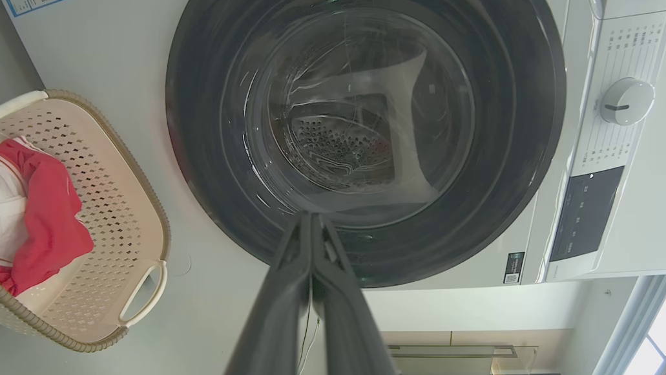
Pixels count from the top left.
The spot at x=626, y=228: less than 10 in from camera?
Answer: No.
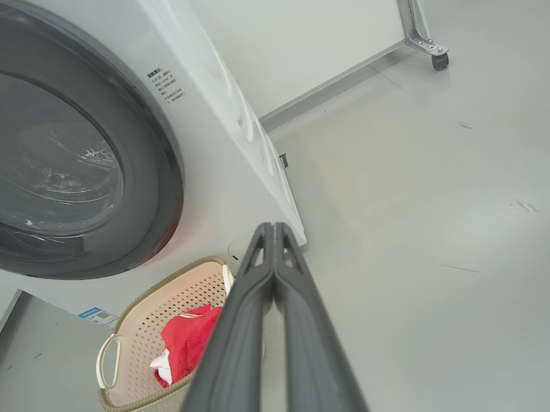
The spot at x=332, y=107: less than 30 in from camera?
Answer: No.
